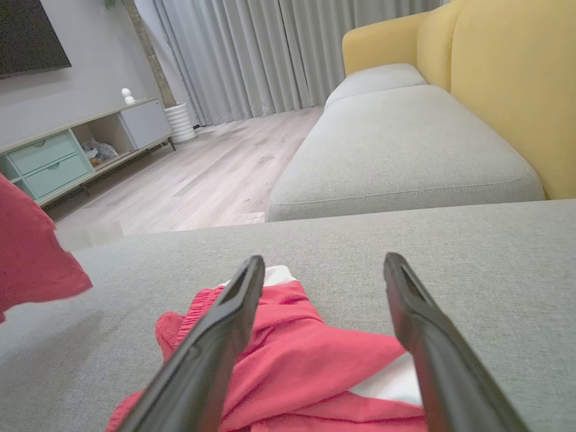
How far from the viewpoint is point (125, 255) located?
50.7 cm

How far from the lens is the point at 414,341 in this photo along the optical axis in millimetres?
72

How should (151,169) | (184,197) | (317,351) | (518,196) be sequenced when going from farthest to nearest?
(151,169), (184,197), (518,196), (317,351)

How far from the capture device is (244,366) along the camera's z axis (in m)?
0.192

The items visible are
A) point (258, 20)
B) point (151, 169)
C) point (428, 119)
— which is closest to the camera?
point (428, 119)

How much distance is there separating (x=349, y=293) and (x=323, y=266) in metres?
0.057

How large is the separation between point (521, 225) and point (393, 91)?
3.850ft

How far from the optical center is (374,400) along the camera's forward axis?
0.166 m

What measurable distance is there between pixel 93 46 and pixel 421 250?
3489 mm

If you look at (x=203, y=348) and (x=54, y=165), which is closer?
(x=203, y=348)

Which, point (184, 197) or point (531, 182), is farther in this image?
point (184, 197)

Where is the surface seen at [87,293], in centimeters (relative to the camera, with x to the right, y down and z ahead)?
(-27.4, 10.7, 42.5)

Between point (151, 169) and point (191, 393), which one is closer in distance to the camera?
point (191, 393)

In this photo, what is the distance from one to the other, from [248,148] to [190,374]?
2.590 metres

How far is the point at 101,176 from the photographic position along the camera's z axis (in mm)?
2919

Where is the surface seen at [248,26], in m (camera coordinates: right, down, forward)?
(-0.430, -2.080, 3.468)

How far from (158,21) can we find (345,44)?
2269mm

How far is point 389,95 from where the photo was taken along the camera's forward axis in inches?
49.62

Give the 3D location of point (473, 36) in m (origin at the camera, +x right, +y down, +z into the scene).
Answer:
(0.631, -0.617, 0.982)

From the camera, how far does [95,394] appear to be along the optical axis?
26.6cm

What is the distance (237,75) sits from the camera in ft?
12.281

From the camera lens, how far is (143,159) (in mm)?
3192

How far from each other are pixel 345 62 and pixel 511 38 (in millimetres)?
2344
